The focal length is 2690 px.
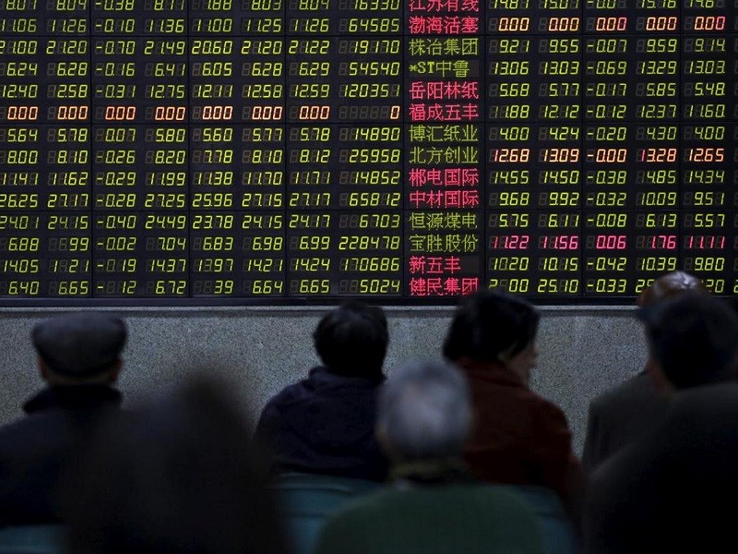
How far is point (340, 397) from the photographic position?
8.59m

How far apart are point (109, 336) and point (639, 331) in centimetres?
952

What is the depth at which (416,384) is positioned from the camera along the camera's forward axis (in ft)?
15.0

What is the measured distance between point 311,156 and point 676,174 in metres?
2.19

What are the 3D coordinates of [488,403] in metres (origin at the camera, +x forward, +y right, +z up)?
(7.48, 0.33, -0.35)

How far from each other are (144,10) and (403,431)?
39.2 feet

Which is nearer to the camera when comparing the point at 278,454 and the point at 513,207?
the point at 278,454

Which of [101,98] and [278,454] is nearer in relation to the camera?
[278,454]

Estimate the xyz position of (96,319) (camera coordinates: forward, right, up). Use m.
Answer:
(6.79, -0.69, -0.11)

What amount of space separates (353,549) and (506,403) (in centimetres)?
314

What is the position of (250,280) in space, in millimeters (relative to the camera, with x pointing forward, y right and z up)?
(16095, -708, -19)

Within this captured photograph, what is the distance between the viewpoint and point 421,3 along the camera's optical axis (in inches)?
635

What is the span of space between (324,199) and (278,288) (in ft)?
1.96

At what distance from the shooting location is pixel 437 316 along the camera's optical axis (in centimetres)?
1597

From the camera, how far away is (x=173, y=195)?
1611 cm

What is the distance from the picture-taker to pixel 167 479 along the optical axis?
12.6 feet

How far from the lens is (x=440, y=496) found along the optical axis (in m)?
4.43

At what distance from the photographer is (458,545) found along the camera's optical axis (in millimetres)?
4367

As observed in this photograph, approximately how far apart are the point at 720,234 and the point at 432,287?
1.76 m

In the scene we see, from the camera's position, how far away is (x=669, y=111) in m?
16.2

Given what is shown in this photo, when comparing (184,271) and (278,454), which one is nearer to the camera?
(278,454)
